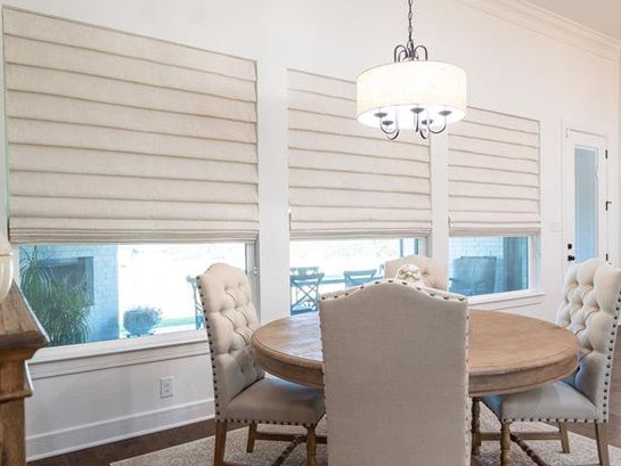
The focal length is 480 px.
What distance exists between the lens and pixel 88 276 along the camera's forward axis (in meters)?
2.90

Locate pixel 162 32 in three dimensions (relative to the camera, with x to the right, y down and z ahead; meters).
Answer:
(-0.87, -1.19, 2.97)

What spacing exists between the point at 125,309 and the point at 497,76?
378cm

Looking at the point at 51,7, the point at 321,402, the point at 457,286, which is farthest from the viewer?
the point at 457,286

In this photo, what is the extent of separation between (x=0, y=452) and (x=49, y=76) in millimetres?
2445

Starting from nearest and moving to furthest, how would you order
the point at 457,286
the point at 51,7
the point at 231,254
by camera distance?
1. the point at 51,7
2. the point at 231,254
3. the point at 457,286

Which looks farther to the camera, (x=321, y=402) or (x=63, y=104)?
(x=63, y=104)

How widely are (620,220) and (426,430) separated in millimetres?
5310

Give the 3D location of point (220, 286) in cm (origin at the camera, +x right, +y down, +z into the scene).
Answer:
(-41, 25, 229)

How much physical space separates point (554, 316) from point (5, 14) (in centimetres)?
504

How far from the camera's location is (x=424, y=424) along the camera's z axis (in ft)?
4.51

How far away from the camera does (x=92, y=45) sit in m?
2.78

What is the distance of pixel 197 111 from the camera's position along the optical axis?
3067 mm

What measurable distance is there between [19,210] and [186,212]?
0.85m

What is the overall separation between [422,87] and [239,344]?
56.8 inches

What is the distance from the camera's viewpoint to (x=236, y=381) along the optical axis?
2197 millimetres

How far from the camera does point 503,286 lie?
4.68 meters

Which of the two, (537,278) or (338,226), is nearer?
(338,226)

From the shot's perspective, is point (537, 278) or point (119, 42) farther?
point (537, 278)

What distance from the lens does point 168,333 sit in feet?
10.2

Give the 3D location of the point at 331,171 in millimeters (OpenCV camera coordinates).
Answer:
(162, -450, 3546)

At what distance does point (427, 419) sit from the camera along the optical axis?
137cm

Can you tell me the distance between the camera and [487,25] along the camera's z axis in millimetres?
4401
